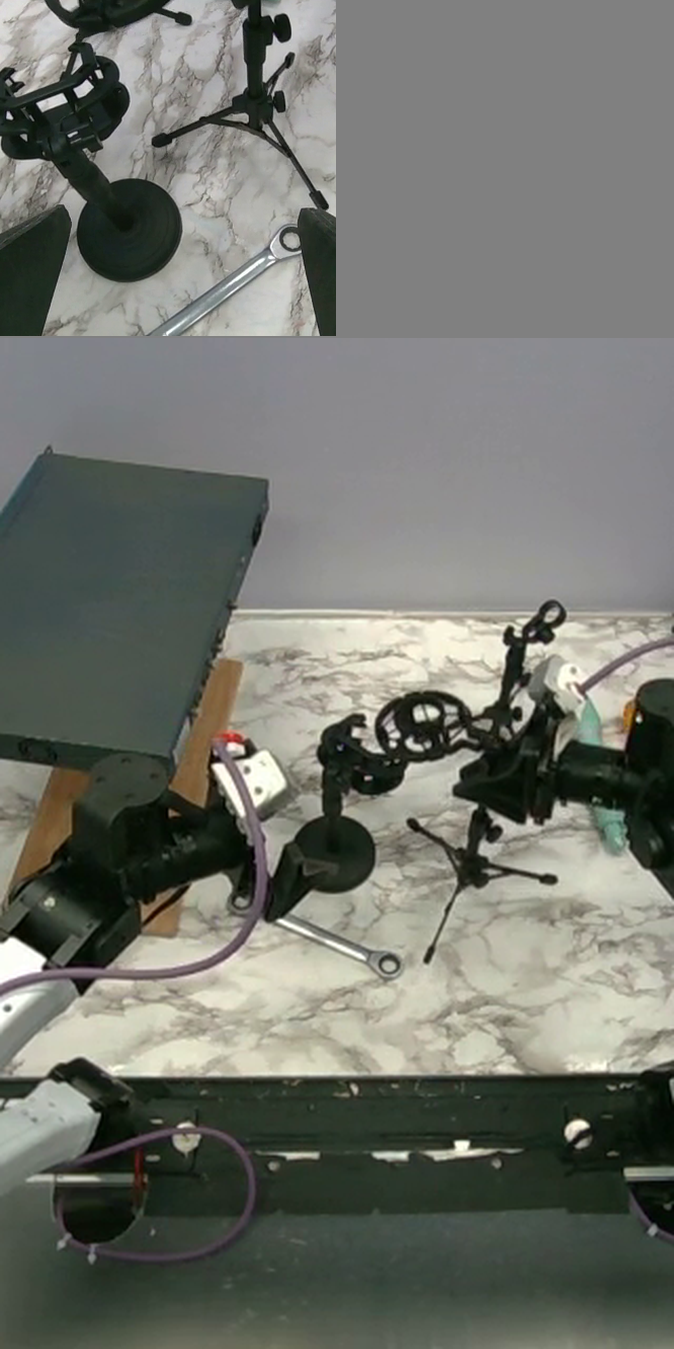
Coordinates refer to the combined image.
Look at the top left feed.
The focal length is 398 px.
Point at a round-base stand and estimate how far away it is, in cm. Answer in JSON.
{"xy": [131, 241], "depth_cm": 40.1}
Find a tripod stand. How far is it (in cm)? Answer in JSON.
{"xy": [256, 108], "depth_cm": 38.4}
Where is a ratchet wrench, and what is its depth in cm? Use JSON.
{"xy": [200, 311], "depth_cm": 37.6}
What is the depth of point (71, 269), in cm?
40.9
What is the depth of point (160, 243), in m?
0.401
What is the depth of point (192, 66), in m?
0.510
